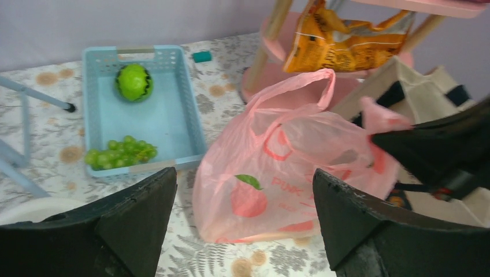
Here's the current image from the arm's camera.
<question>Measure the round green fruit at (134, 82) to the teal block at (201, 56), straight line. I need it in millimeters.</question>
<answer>229 millimeters or so.</answer>
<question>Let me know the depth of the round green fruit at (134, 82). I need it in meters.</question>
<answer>I'd estimate 0.53 meters.</answer>
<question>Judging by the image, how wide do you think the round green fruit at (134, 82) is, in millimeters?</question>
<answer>My estimate is 76 millimeters.</answer>
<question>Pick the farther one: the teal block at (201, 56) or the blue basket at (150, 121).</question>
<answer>My answer is the teal block.</answer>
